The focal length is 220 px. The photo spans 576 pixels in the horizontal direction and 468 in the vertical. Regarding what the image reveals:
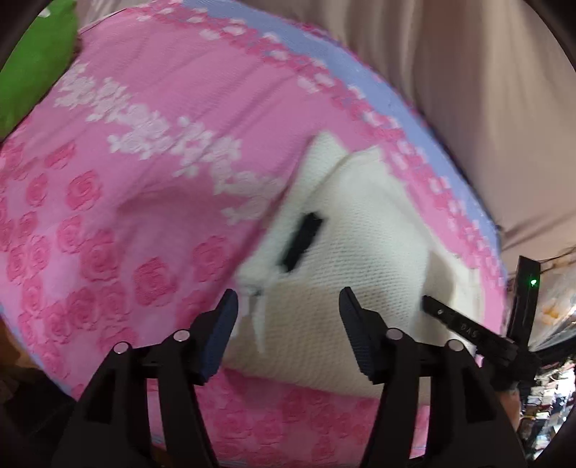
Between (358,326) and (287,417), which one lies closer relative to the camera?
(358,326)

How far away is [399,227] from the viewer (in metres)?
0.231

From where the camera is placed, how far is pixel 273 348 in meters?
0.147

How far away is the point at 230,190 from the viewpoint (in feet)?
0.600

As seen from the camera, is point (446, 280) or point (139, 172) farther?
point (446, 280)

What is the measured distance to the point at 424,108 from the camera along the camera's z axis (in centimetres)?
48.5

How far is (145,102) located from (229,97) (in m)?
0.096

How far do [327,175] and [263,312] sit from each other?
14.4 centimetres

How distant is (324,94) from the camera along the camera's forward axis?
0.977 feet

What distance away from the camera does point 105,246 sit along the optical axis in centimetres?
12.4

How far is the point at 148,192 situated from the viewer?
15.0cm

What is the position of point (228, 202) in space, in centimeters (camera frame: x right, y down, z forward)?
(-4.9, -2.7, 17.9)

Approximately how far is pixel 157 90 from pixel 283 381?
31.1cm

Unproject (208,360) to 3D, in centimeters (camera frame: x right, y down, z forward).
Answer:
(-2.9, 4.6, 6.8)

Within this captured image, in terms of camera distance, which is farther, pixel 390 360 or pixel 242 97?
pixel 242 97

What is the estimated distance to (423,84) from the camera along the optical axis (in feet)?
1.364

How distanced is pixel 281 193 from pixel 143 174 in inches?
4.96

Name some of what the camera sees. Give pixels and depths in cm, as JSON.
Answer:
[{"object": "pink rose-patterned cloth", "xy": [126, 215], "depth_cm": 13.8}, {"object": "cream knitted garment", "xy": [360, 245], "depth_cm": 18.9}]
